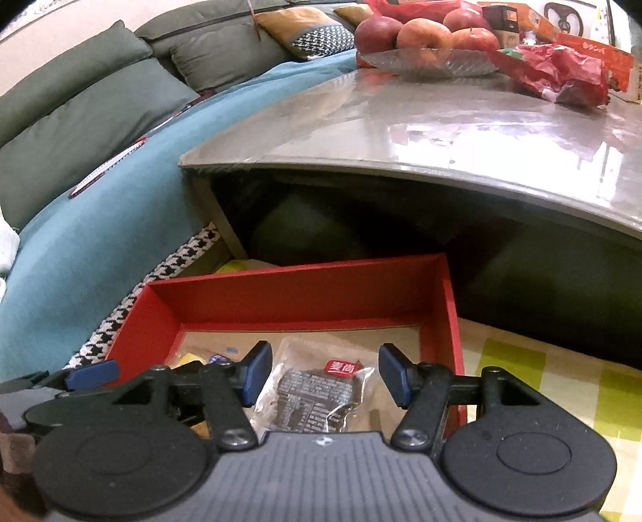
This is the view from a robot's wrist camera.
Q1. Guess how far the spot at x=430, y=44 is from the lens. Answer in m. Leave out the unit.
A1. 0.274

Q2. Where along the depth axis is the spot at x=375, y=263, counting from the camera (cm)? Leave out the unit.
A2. 20.8

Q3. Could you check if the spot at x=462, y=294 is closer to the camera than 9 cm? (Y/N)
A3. N

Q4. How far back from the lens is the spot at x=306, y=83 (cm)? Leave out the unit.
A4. 44.9

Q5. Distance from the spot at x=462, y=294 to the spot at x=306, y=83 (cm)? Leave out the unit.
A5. 45.1

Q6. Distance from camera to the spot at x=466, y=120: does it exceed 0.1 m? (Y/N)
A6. Y

